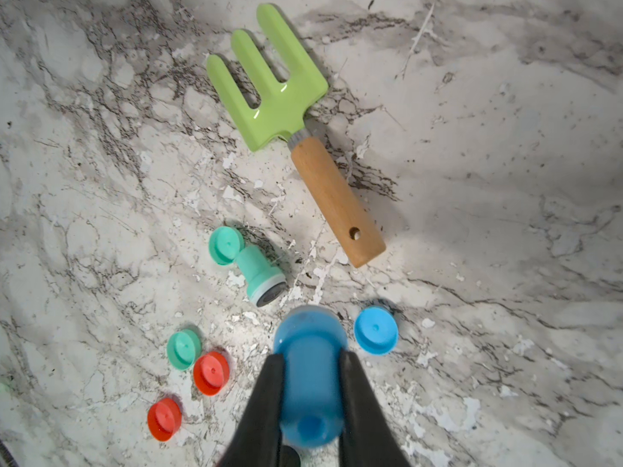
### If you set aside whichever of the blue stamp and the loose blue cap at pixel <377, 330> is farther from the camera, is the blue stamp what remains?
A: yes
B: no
A

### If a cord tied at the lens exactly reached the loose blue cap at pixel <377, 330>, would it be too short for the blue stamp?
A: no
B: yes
A

